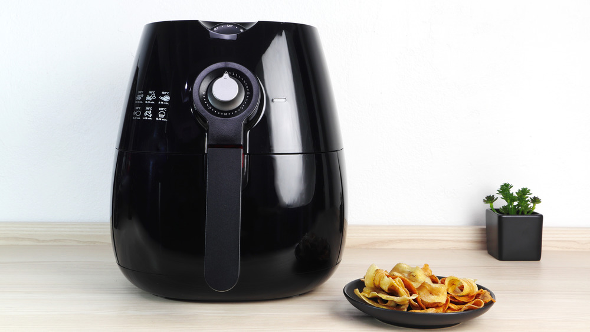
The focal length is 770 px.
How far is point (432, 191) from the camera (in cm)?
118.6
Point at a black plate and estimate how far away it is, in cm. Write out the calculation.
Pixel: (412, 316)
Edge pixels: (346, 298), (489, 309)
Span in pixels = √((489 − 346)² + (309 − 298)²) = 143 px
True span ≈ 14.6 cm
Depth = focal length × true span / span in pixels = 770 × 14.6 / 143 = 78.6 cm
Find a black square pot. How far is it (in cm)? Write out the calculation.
Pixel: (514, 236)
Edge pixels: (485, 230), (541, 242)
Span in pixels = √((541 − 485)² + (242 − 230)²) = 57 px
True span ≈ 8.0 cm
Depth = focal length × true span / span in pixels = 770 × 8.0 / 57 = 108.1 cm
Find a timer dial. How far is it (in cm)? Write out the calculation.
Pixel: (225, 92)
Edge pixels: (197, 90), (252, 92)
Span in pixels = √((252 − 197)² + (92 − 90)²) = 55 px
True span ≈ 5.9 cm
Depth = focal length × true span / span in pixels = 770 × 5.9 / 55 = 82.6 cm
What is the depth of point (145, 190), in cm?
85.2
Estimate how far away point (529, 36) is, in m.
1.16
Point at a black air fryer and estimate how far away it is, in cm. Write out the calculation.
Pixel: (229, 164)
Edge pixels: (227, 299), (232, 23)
Span in pixels = √((232 − 227)² + (299 − 23)²) = 276 px
True span ≈ 30.3 cm
Depth = focal length × true span / span in pixels = 770 × 30.3 / 276 = 84.5 cm
